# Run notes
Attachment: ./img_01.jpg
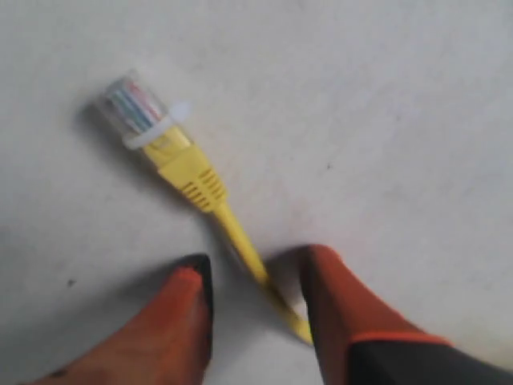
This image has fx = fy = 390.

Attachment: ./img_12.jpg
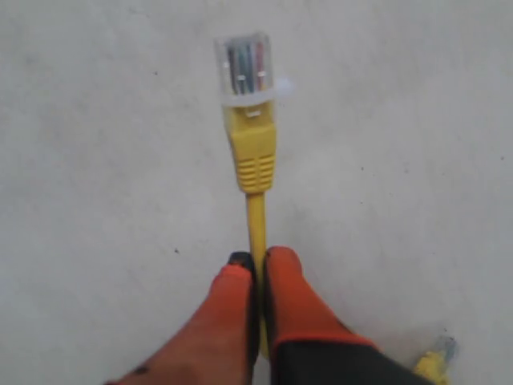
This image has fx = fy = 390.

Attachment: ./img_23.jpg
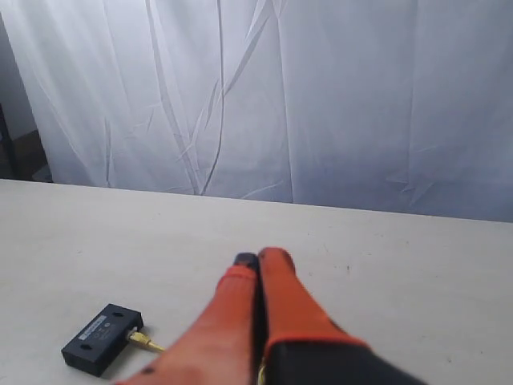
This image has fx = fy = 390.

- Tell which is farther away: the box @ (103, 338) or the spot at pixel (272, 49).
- the spot at pixel (272, 49)
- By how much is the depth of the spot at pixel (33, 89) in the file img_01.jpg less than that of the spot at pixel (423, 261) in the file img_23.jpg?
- 497 mm
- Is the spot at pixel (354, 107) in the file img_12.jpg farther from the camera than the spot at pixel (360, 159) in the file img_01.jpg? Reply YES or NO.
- YES
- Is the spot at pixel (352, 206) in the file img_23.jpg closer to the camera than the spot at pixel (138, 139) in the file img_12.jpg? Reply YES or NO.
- NO
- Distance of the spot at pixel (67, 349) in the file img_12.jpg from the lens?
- 201 mm
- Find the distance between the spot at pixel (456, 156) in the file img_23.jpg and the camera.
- 764 mm
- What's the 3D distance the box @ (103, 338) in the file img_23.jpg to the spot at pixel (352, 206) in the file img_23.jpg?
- 586 mm
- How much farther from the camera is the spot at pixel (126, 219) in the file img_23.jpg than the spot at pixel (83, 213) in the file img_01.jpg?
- 683 mm
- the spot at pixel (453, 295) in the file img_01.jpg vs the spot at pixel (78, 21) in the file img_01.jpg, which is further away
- the spot at pixel (453, 295) in the file img_01.jpg
